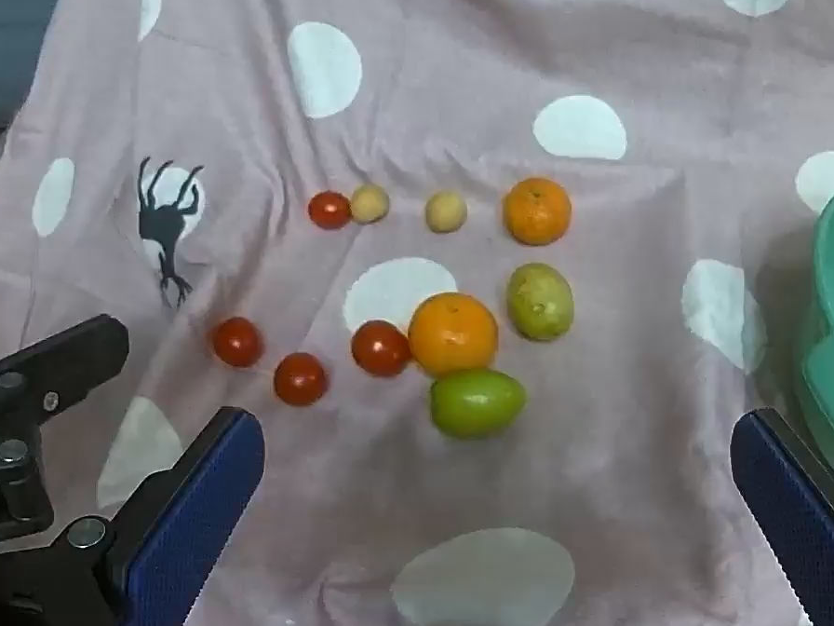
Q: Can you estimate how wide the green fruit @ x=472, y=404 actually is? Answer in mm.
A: ~44 millimeters
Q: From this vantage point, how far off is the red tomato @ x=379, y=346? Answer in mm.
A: ~288 millimeters
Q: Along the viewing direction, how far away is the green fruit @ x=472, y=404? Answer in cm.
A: ~26 centimeters
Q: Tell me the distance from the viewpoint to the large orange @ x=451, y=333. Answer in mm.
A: ~279 millimeters
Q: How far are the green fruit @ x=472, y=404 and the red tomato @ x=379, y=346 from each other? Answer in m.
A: ~0.06 meters
